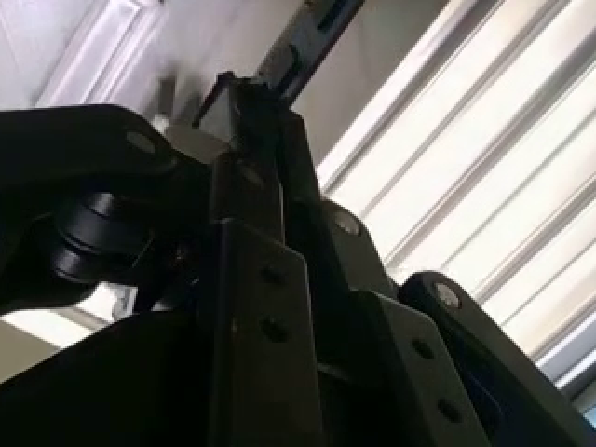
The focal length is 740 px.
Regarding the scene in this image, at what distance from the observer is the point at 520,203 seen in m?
0.270

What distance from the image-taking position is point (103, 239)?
10.5 cm

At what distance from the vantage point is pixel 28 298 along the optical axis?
0.101 meters

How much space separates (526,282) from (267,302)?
22.2 centimetres

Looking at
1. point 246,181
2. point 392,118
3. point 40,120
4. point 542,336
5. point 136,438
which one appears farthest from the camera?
point 542,336

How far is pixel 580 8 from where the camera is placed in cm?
23.2

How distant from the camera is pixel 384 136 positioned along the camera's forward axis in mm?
250

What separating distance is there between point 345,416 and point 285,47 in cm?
9.6

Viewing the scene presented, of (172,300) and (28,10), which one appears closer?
(172,300)

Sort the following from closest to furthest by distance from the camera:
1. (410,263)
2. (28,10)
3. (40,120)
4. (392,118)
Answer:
1. (40,120)
2. (28,10)
3. (392,118)
4. (410,263)

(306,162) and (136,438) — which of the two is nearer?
(136,438)

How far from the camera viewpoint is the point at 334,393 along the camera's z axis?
9.0cm

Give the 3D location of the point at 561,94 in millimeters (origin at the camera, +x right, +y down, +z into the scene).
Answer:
(86, -43, 248)

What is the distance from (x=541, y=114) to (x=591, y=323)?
98 millimetres

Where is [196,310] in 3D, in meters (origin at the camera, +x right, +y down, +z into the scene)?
(-0.012, 0.010, 0.090)

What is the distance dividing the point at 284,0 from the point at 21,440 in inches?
6.76

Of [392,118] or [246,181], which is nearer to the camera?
[246,181]

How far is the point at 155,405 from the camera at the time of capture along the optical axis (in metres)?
0.076

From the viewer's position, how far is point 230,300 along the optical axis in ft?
0.273

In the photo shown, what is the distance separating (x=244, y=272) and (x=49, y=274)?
0.105ft

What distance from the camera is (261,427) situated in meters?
0.070

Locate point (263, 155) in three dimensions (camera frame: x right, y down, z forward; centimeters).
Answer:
(-0.6, -1.2, 13.5)
